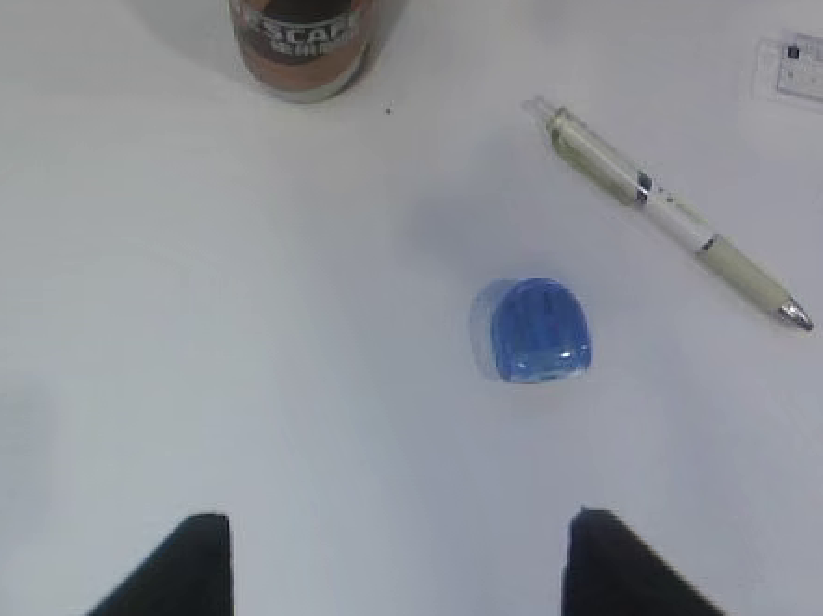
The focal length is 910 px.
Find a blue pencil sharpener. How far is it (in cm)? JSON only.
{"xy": [539, 321], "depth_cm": 35.7}
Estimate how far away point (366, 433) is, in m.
0.36
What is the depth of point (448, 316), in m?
0.37
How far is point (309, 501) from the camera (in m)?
0.36
